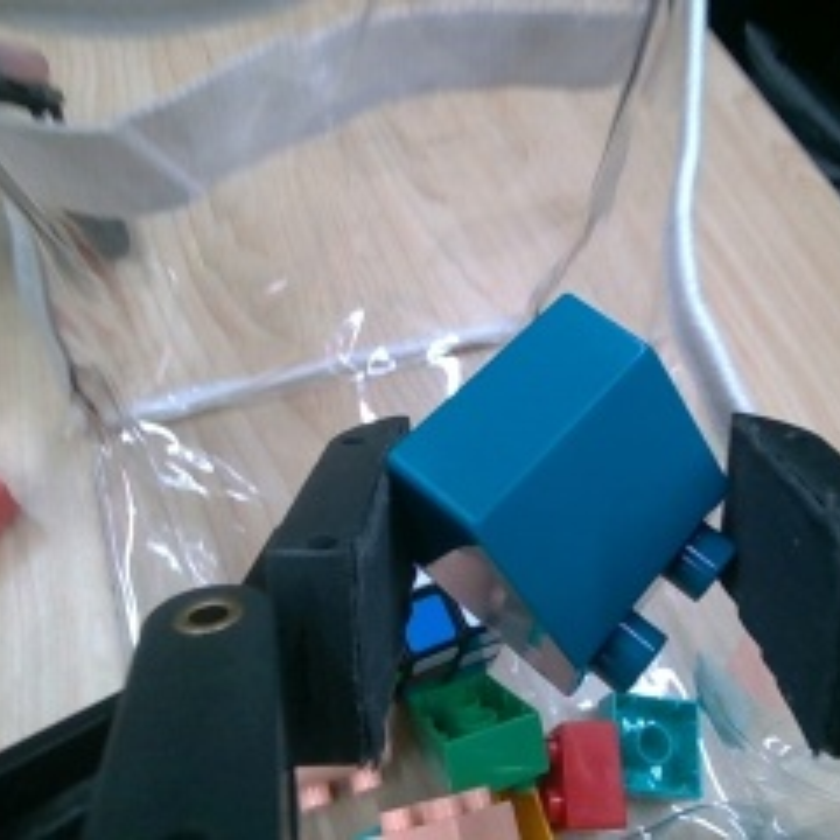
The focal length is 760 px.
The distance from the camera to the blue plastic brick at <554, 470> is 8 cm.
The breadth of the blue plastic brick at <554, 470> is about 3 cm.
